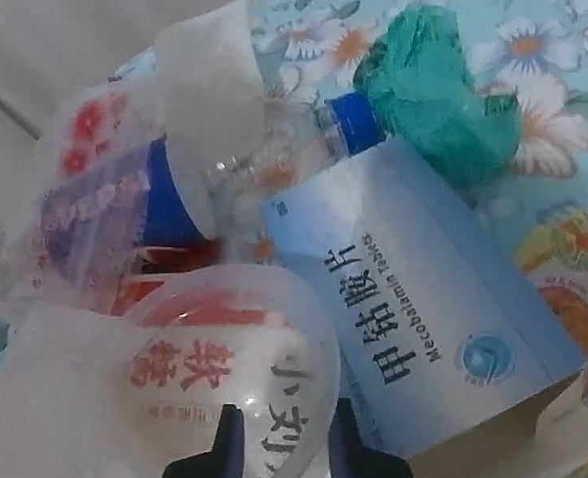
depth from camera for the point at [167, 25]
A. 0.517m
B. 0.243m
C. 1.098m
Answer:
C. 1.098m
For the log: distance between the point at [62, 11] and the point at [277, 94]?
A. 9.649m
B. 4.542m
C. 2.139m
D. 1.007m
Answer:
D. 1.007m
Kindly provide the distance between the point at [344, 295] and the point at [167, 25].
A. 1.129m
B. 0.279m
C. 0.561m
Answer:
A. 1.129m
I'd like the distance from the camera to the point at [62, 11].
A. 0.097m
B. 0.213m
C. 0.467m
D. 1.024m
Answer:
D. 1.024m
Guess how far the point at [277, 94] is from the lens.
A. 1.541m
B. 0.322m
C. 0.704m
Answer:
B. 0.322m
